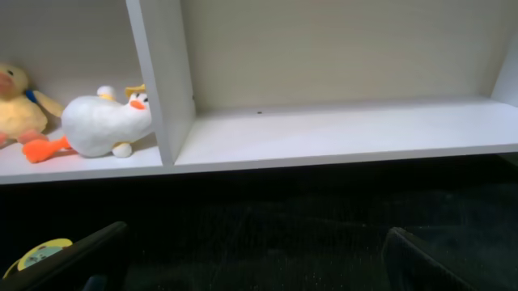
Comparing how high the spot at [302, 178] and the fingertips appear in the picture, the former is higher.
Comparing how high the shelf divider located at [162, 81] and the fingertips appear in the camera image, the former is higher.
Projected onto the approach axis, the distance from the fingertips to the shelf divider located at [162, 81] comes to 219 mm.
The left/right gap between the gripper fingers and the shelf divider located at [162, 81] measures 110 mm left.
